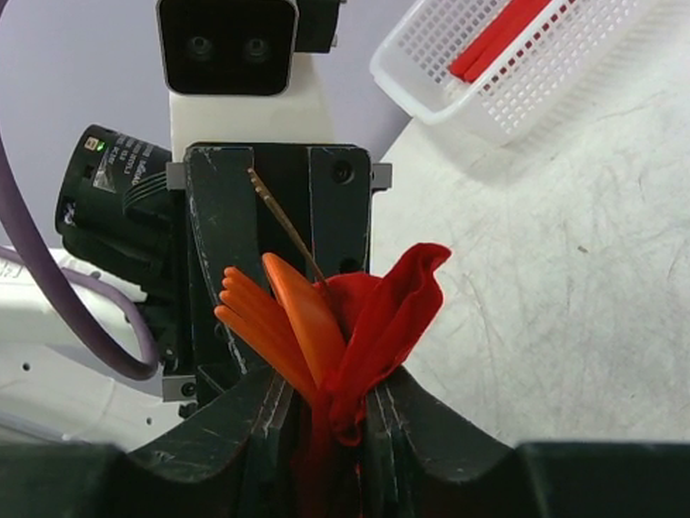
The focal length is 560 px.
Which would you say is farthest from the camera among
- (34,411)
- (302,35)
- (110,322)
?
(34,411)

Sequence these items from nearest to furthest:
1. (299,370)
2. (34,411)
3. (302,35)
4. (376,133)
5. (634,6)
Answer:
(299,370), (302,35), (34,411), (634,6), (376,133)

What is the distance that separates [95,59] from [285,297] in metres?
0.660

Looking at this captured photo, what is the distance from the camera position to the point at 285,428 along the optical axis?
0.084m

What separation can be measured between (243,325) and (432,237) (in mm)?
535

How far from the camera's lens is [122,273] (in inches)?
11.03

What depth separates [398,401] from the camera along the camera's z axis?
9.6cm

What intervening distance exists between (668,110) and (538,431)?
0.299 meters

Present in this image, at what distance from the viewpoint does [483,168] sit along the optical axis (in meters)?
0.631

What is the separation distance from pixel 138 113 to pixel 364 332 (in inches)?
26.57

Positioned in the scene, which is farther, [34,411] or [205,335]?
[34,411]

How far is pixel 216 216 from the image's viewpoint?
0.170 metres

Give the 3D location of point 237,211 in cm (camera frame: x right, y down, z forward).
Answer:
(-3.3, -1.5, 17.1)

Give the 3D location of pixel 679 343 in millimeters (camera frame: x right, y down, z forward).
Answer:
(228, 58, 379)

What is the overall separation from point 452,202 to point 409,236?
2.54 inches

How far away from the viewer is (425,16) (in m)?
0.735

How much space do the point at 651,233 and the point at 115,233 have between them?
0.392 meters

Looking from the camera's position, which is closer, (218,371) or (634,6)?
(218,371)

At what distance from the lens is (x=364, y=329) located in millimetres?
109

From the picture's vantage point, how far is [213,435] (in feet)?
0.261

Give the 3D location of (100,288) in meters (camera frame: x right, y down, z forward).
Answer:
(-0.141, 0.017, 0.316)

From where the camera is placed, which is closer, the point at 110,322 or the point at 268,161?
the point at 268,161

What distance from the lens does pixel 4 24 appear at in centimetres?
61.4
